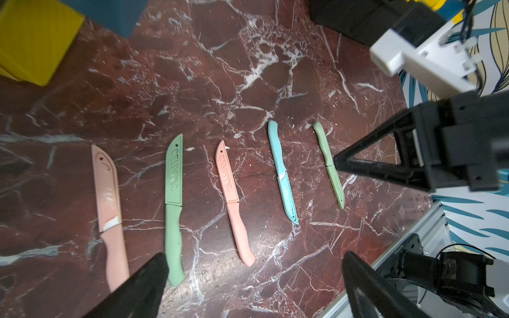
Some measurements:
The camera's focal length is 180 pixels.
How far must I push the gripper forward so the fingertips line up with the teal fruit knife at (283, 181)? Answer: Roughly 191 mm ahead of the tips.
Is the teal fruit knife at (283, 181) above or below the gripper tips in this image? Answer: In the image, the teal fruit knife at (283, 181) is above the gripper tips.
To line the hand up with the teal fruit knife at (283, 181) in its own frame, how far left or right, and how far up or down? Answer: To center the teal fruit knife at (283, 181) on the tool axis, the gripper moves 51 mm right and 82 mm down.
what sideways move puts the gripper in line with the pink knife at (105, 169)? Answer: Probably 162 mm left.
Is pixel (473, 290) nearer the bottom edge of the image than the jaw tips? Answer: Yes.
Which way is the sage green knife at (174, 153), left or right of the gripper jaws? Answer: left
